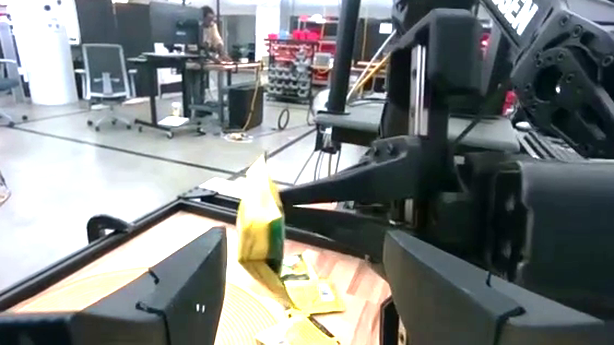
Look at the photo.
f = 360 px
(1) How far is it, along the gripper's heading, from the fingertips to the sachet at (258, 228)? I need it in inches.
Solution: 0.4 inches
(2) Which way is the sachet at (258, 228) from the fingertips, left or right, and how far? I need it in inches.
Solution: left 0.7 inches
